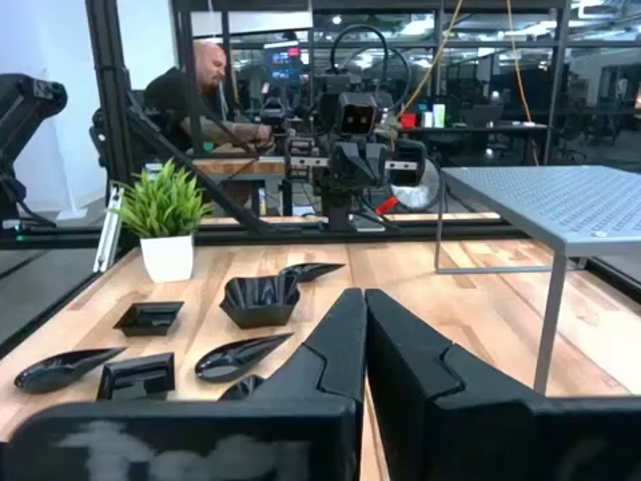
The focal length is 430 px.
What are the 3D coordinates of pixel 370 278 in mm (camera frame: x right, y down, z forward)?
(72, 55, 626)

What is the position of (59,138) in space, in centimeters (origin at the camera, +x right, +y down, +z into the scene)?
(-215.9, -84.6, 361.0)

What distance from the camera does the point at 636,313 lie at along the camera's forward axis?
502 millimetres

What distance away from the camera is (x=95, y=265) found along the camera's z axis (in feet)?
2.199

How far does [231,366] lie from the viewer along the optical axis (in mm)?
410

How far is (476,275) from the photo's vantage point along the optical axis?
623 mm

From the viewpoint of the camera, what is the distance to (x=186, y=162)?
730 mm

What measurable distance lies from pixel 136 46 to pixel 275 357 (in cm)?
382.0

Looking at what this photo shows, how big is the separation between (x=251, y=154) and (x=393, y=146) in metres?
1.347

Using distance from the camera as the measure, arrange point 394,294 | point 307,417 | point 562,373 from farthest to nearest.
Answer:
point 394,294 > point 562,373 > point 307,417

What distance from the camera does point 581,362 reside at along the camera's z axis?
0.414 metres

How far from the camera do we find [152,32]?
358.2cm

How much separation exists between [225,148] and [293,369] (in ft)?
6.554

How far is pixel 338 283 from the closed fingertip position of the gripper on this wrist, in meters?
0.501

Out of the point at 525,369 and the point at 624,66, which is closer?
the point at 525,369

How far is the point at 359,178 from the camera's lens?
0.551 metres

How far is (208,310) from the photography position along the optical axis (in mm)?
541

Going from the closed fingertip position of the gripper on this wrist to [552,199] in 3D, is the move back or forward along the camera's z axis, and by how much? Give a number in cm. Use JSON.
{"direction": "forward", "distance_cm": 30.5}

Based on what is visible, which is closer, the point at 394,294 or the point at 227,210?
the point at 394,294

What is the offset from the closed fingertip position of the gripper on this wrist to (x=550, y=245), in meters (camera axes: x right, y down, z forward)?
(0.155, -0.014, 0.203)

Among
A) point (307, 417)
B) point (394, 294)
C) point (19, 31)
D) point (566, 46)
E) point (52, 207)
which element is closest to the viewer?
point (307, 417)

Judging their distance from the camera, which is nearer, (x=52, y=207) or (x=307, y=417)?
(x=307, y=417)

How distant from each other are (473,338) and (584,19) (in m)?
4.833

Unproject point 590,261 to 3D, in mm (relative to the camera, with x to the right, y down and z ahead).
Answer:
(402, 31, 631)

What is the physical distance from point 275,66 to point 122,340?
10.424 ft

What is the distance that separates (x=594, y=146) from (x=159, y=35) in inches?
165.13

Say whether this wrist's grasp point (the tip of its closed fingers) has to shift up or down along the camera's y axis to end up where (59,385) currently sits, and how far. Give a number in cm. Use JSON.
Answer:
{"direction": "down", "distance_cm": 11.3}
